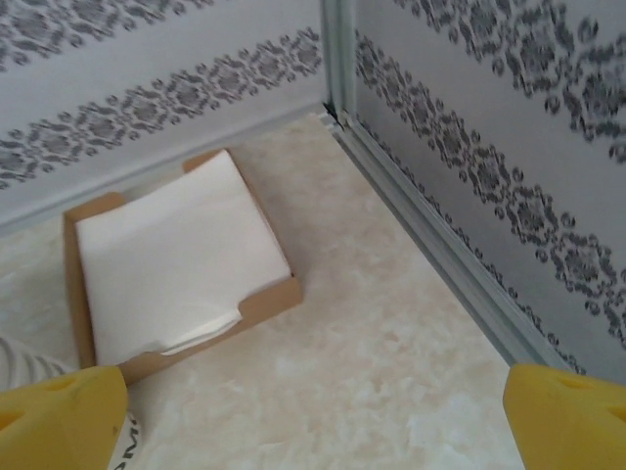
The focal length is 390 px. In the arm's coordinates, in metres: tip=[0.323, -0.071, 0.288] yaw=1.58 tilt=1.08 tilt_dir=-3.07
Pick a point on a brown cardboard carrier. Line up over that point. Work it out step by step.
Brown cardboard carrier: at (284, 296)
Where the gripper would land: below the image
Gap right in the image ≈ -0.058 m
Gap up in the image ≈ 0.156 m
Image right, in the arm's axes = (cos(yaw), sin(yaw)) = (cos(1.58), sin(1.58)) = (-0.009, 1.000)
Image up, in the arm's axes = (-sin(yaw), cos(yaw)) = (-1.000, -0.009)
Move = gap right · image right + gap up · image up = -0.058 · (-0.009, 1.000) + 0.156 · (-1.000, -0.009) = (-0.155, -0.059) m
Target = tip + move = (0.323, -0.071) + (-0.155, -0.059) = (0.168, -0.130) m
Length of the move = √((-0.155)² + (-0.059)²) = 0.166 m
Lined up already (within 0.02 m)? 0.166 ≥ 0.02, so no
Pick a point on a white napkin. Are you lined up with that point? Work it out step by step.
White napkin: at (172, 259)
Where the gripper would land: below the image
Gap right in the image ≈ -0.174 m
Gap up in the image ≈ 0.196 m
Image right, in the arm's axes = (cos(yaw), sin(yaw)) = (cos(1.58), sin(1.58)) = (-0.009, 1.000)
Image up, in the arm's axes = (-sin(yaw), cos(yaw)) = (-1.000, -0.009)
Move = gap right · image right + gap up · image up = -0.174 · (-0.009, 1.000) + 0.196 · (-1.000, -0.009) = (-0.194, -0.176) m
Target = tip + move = (0.323, -0.071) + (-0.194, -0.176) = (0.129, -0.247) m
Length of the move = √((-0.194)² + (-0.176)²) = 0.262 m
Lined up (within 0.02 m)? 0.262 ≥ 0.02, so no
